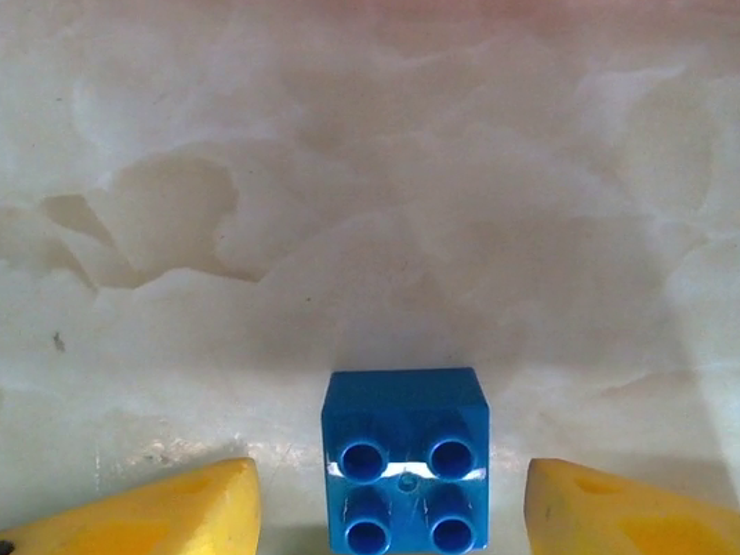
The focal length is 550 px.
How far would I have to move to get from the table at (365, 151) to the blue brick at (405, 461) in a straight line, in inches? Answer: 2.4in.
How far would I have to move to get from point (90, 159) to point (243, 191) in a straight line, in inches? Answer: 1.2in.
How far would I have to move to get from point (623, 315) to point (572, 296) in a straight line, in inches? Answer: 0.5in.
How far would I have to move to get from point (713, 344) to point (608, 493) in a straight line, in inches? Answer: 2.4in.
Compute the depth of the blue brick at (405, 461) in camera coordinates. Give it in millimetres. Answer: 102mm.
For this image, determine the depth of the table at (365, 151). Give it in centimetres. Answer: 10.9cm.
